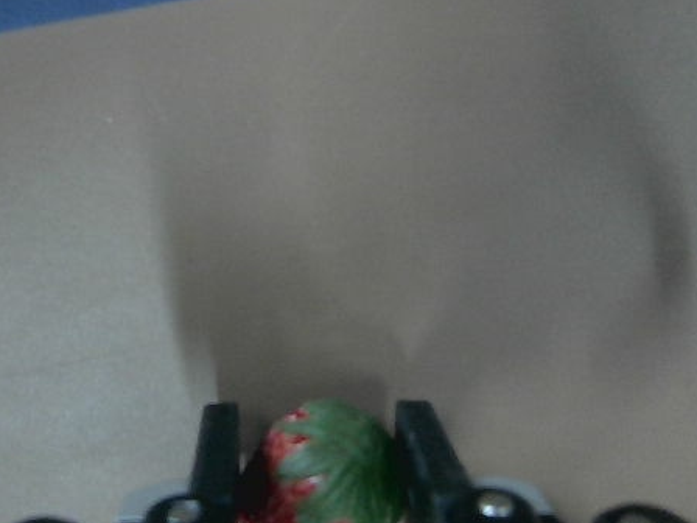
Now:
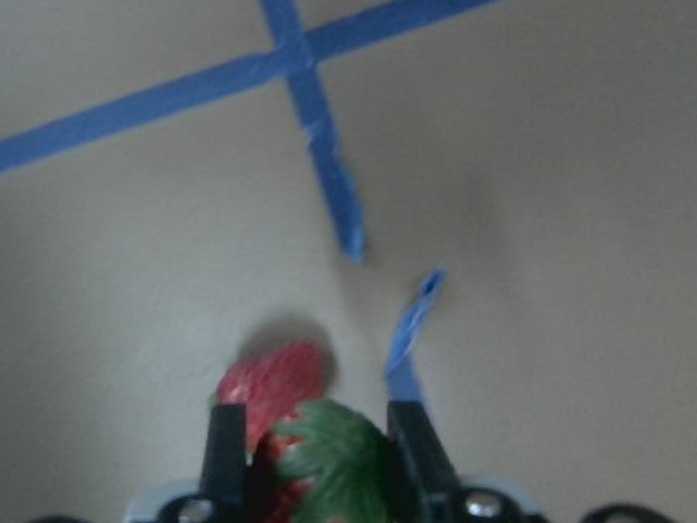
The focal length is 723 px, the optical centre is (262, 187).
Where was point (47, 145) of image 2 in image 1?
out of view
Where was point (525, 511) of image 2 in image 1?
on the gripper
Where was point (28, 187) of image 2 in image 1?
out of view
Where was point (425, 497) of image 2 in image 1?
on the gripper
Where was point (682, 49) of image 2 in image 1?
[112, 157]
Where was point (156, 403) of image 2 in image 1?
out of view
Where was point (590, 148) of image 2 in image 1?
out of view
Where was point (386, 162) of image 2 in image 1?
out of view
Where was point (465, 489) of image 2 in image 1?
on the gripper
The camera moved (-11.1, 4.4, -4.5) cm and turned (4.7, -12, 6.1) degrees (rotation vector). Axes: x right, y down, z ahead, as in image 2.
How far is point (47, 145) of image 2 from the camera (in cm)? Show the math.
Match in image 1: out of view, so can't triangulate
Depth by eye ≈ 22.6 cm
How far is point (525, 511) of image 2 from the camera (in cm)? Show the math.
Match in image 1: it moves with the camera, so can't triangulate
Depth by eye ≈ 11.2 cm
